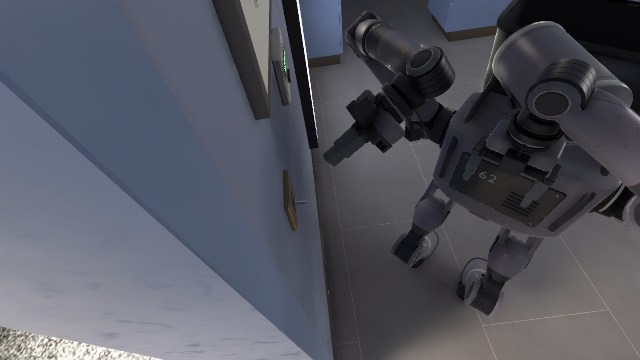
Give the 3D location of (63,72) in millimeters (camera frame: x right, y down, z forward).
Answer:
(-68, -29, 78)

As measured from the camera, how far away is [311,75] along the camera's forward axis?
2.76 meters

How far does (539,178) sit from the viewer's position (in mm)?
453

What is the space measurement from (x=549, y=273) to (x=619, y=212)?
43.56 inches

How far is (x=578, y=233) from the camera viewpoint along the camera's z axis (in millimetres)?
1606

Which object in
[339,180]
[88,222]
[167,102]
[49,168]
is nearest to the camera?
[49,168]

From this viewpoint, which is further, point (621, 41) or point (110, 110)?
point (621, 41)

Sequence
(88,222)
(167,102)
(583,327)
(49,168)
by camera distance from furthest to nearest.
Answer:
(583,327)
(167,102)
(88,222)
(49,168)

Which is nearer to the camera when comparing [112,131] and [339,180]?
[112,131]

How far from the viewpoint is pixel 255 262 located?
0.23 metres

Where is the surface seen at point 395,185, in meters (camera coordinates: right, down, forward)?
(0.496, 0.036, 1.917)

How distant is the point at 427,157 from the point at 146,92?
2085 mm

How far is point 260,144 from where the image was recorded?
37.5cm

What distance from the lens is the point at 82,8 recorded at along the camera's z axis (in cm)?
8.8

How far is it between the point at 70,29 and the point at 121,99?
2.3 centimetres

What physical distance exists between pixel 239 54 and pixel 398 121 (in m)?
0.28

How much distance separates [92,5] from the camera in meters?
0.09

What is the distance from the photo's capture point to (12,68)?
0.06 meters

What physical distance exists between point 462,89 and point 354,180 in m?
1.29

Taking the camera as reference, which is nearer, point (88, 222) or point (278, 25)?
point (88, 222)

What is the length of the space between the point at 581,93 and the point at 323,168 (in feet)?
5.72

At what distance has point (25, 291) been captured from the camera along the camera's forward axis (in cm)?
15.3

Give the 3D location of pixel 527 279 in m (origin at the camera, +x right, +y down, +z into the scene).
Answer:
(1.060, 0.508, 1.491)
